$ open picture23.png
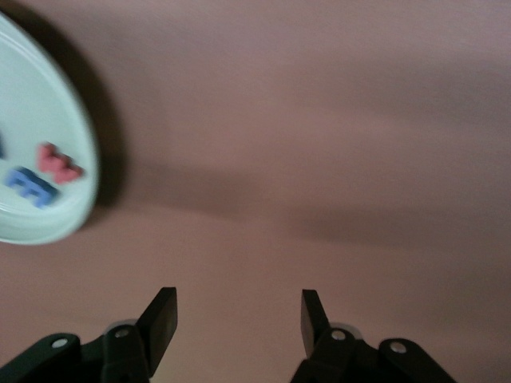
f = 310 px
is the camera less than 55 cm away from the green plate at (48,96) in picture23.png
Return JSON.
{"estimate": true}
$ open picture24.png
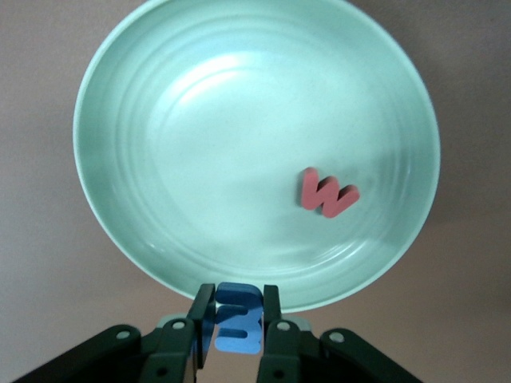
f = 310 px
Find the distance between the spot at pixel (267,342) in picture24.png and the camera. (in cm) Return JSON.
{"estimate_cm": 10.7}
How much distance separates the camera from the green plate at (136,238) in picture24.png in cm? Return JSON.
{"estimate_cm": 21.1}
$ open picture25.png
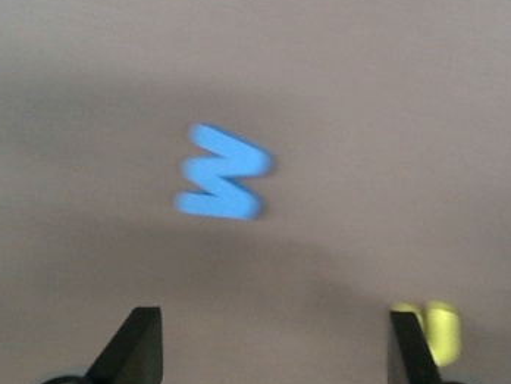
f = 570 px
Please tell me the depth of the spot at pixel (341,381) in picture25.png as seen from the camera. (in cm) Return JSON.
{"estimate_cm": 25.7}
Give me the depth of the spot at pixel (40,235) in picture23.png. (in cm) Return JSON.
{"estimate_cm": 27.4}
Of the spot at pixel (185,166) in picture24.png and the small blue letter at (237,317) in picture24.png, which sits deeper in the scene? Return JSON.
{"estimate": "spot at pixel (185,166) in picture24.png"}
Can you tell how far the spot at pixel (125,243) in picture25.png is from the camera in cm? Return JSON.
{"estimate_cm": 26.0}
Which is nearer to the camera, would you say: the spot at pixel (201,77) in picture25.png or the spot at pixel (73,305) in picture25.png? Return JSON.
{"estimate": "spot at pixel (201,77) in picture25.png"}
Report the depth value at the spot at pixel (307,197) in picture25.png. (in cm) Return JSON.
{"estimate_cm": 23.9}
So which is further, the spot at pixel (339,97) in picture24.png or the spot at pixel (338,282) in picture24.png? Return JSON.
{"estimate": "spot at pixel (338,282) in picture24.png"}
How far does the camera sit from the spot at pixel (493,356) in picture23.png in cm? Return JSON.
{"estimate_cm": 30.4}
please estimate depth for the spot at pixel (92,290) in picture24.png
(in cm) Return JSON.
{"estimate_cm": 27.2}
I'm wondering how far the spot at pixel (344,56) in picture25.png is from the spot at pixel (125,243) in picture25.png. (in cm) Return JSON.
{"estimate_cm": 12.5}
